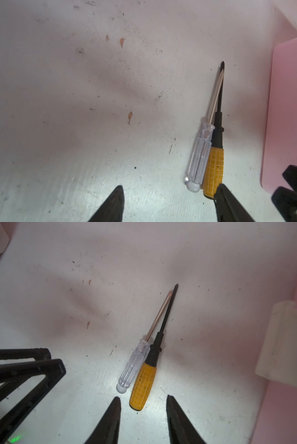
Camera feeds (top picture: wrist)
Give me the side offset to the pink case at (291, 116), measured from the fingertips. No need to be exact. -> 19 centimeters to the right.
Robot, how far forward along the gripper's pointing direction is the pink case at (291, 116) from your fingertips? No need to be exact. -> Roughly 14 centimeters.
